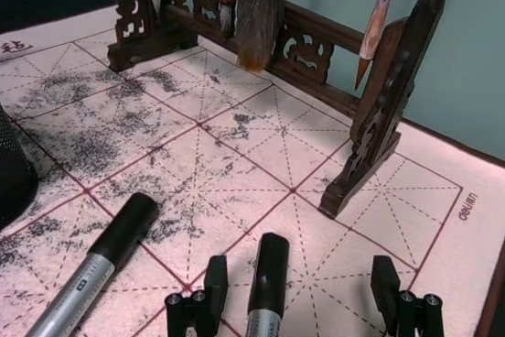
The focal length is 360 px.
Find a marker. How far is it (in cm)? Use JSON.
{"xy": [109, 253], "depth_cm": 19.8}
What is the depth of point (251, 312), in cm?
18.6
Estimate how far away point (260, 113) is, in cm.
33.5
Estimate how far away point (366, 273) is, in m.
0.225
